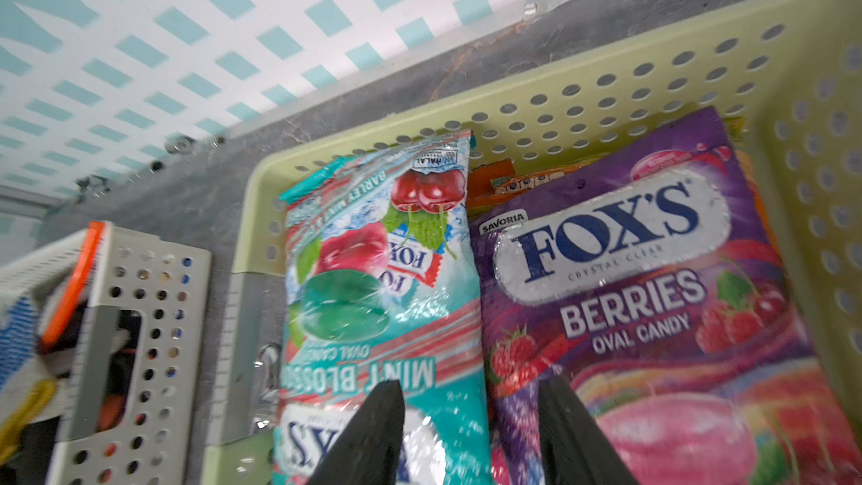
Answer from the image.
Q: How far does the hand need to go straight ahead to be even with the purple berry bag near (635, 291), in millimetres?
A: About 43 millimetres
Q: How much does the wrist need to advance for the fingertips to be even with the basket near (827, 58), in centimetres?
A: About 8 centimetres
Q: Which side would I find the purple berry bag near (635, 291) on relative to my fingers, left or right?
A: Right
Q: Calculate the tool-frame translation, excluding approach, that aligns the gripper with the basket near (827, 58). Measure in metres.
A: Right by 0.13 metres / up by 0.08 metres
